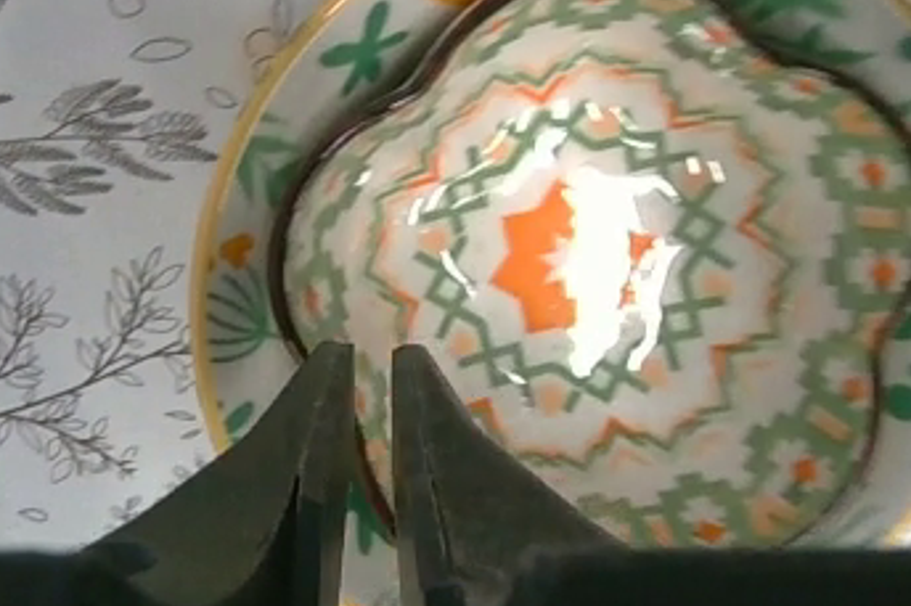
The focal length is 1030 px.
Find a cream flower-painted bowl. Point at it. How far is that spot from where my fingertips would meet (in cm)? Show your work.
Where the fingertips would meet: at (365, 372), depth ≈ 14.9 cm
Cream flower-painted bowl: at (642, 228), depth ≈ 18.5 cm
Ahead = object depth - fingertip depth = 18.5 - 14.9 = 3.6 cm
Right of the fingertips ≈ 4.9 cm
Down from the fingertips ≈ -2.1 cm
Total distance = √(ahead² + right² + down²) = √(3.6² + 4.9² + (-2.1)²) = 6.4 cm
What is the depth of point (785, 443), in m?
0.17
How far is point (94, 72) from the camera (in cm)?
20.6
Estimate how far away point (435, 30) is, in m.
0.15
